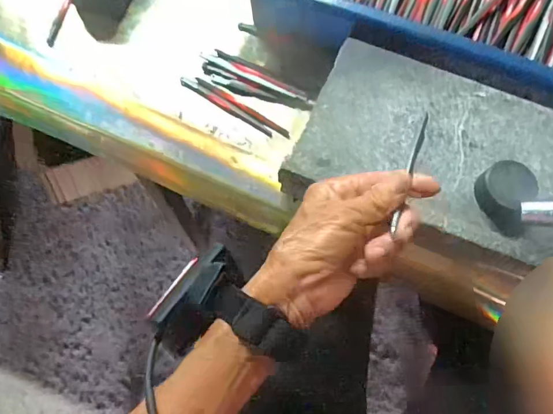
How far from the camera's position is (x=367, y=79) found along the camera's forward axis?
14.67 inches

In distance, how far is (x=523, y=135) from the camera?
0.362 metres

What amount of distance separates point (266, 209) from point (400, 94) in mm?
150

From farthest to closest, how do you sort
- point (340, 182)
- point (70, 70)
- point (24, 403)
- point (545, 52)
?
1. point (24, 403)
2. point (70, 70)
3. point (545, 52)
4. point (340, 182)

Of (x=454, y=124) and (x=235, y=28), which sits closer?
(x=454, y=124)

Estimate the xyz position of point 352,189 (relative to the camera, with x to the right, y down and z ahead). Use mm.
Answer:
(51, -11, 302)

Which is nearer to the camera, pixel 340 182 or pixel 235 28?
pixel 340 182

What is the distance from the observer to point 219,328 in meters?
0.265

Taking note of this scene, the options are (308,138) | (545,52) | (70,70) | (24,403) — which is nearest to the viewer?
(308,138)

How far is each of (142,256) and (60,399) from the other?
0.294 metres

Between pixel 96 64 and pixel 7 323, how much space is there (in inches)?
26.20

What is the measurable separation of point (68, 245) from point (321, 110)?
0.714 m

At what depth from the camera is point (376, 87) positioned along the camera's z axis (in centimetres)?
37.1

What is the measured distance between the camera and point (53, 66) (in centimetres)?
43.6

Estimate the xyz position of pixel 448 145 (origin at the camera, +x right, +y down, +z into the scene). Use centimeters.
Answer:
(13.5, -4.9, 35.7)

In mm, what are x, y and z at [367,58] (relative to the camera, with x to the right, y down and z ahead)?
(76, -124, 379)

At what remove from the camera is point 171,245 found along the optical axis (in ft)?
3.050

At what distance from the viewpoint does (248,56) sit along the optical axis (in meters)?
0.450

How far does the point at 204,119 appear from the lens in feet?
1.366

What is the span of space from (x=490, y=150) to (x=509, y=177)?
0.036 meters

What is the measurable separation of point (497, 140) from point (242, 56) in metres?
0.246

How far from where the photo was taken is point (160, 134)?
16.71 inches

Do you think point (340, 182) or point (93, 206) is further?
point (93, 206)
